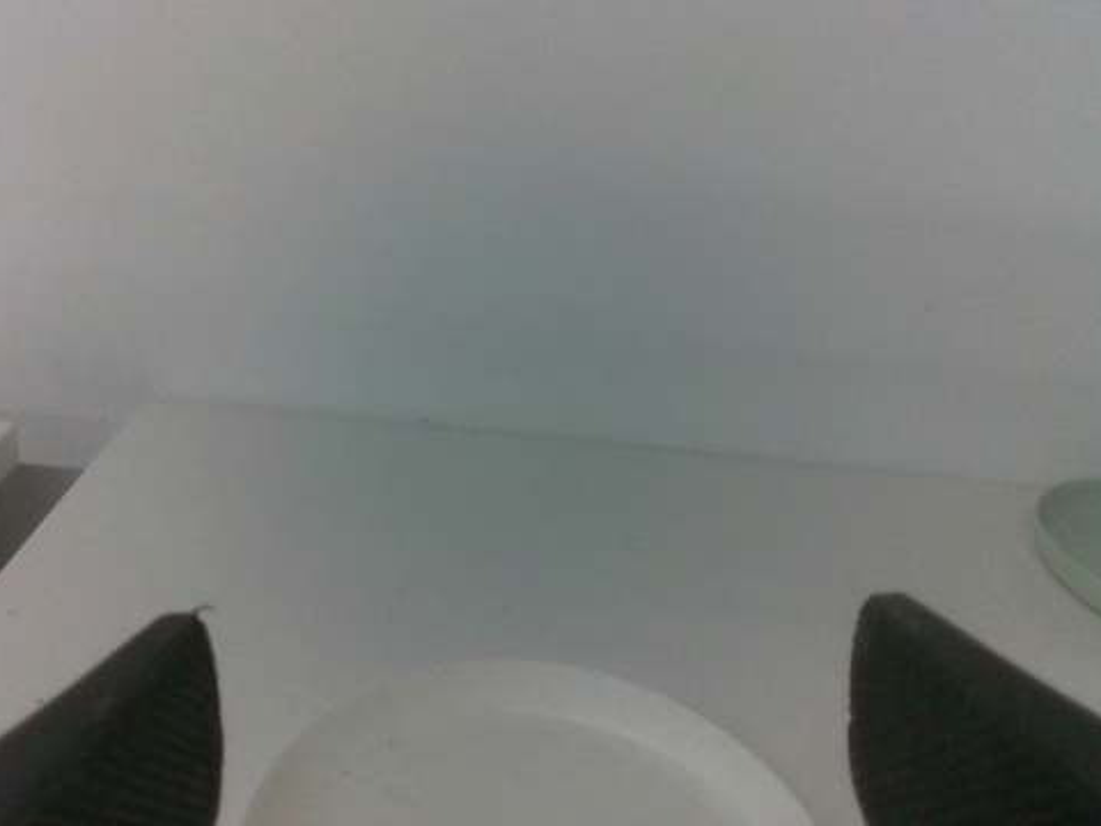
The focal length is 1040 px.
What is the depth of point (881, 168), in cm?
59.0
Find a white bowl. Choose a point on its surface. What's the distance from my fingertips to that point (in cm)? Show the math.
Where the fingertips would meet: pixel (535, 684), depth: about 11.9 cm
White bowl: pixel (526, 746), depth: about 39.7 cm
Ahead = object depth - fingertip depth = 39.7 - 11.9 = 27.8 cm
Right of the fingertips: about 0.6 cm
Down from the fingertips: about 9.6 cm
Straight-line distance = sqrt(ahead^2 + right^2 + down^2) = sqrt(27.8^2 + 0.6^2 + 9.6^2) = 29.4 cm
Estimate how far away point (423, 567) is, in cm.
50.8
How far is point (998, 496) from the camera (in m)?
0.655
